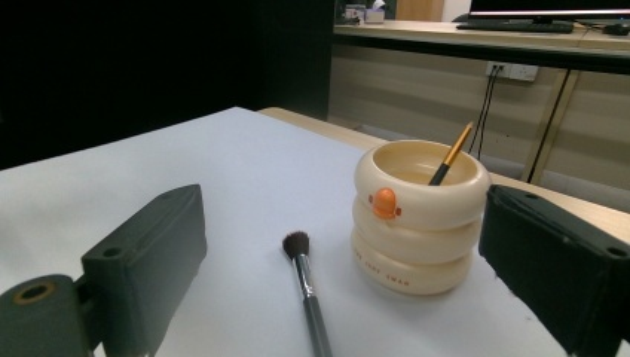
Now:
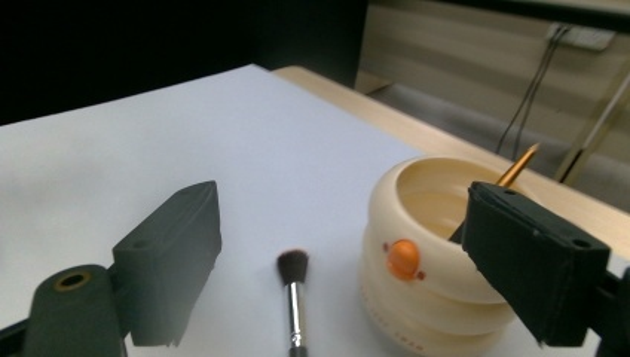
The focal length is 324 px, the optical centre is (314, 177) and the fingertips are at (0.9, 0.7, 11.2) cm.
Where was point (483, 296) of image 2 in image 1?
[453, 220]
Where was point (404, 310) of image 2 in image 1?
[391, 250]
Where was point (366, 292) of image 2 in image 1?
[359, 250]
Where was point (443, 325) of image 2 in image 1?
[423, 256]
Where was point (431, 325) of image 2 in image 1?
[413, 258]
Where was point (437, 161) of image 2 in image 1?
[403, 144]
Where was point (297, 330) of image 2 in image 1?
[307, 286]
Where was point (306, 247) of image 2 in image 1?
[306, 230]
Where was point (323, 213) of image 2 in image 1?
[316, 209]
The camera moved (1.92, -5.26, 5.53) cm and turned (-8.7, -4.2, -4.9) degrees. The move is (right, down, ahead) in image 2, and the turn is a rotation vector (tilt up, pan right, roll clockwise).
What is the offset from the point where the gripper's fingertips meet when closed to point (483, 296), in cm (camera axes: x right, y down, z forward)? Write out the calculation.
Same point in image 1: (453, 220)
Lens distortion: small
With the camera's turn undone = (453, 220) rotated by (8.7, 4.2, 4.9) degrees = (478, 184)
Parallax in y = 184 - 296 = -112 px
Pixels from centre = 184 - 177 = 7 px
Depth = (focal length × move down - pixels from centre × move ahead) / parallax = (324 × (-5.26) - 7 × 5.53) / (-112) = (-1704.24 - 38.71) / (-112) = -1742.95 / (-112) = 15.6 cm
Right of the camera ≈ 8.3 cm
Down from the camera ≈ 5.8 cm
From the fingertips = (right, down, depth) - fingertips = (8.3, 5.8, 15.6) - (0.9, 0.7, 11.2) = (7.4, 5.1, 4.4) cm
If I closed now, would that point be between the fingertips? no
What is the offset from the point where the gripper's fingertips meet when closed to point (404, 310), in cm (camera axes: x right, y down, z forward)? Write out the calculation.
Same point in image 1: (391, 250)
Lens distortion: small
With the camera's turn undone = (391, 250) rotated by (8.7, 4.2, 4.9) degrees = (410, 208)
Parallax in y = 208 - 310 = -102 px
Pixels from centre = 208 - 177 = 31 px
Depth = (focal length × move down - pixels from centre × move ahead) / parallax = (324 × (-5.26) - 31 × 5.53) / (-102) = (-1704.24 - 171.43) / (-102) = -1875.67 / (-102) = 18.4 cm
Right of the camera = (x - centre x) × depth / focal length = (404 - 314) × 18.4 / 324 = 5.1 cm
Down from the camera = (y - centre y) × depth / focal length = (310 - 177) × 18.4 / 324 = 7.6 cm
From the fingertips = (right, down, depth) - fingertips = (5.1, 7.6, 18.4) - (0.9, 0.7, 11.2) = (4.2, 6.9, 7.2) cm
If I closed now, would that point be between the fingertips? no
